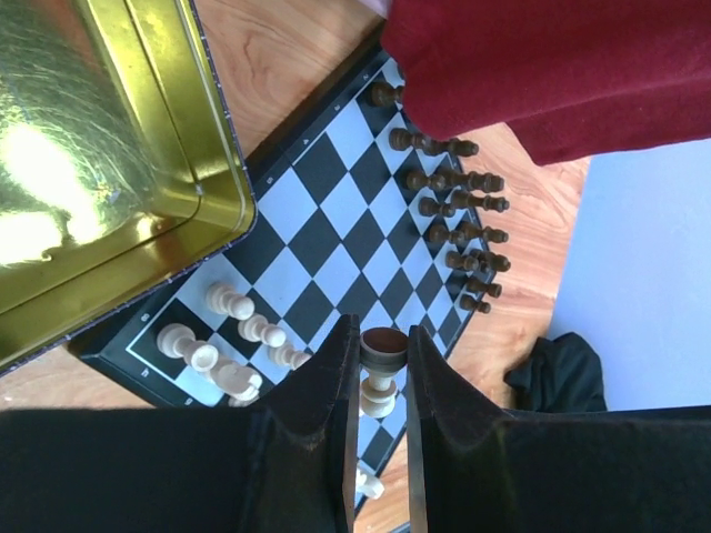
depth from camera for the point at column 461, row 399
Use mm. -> 84 mm
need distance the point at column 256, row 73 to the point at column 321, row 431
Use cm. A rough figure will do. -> 24 cm
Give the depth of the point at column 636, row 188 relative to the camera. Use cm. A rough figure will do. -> 70 cm
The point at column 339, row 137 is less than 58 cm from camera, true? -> yes
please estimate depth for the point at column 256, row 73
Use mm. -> 265 mm
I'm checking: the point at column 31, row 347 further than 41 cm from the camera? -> no
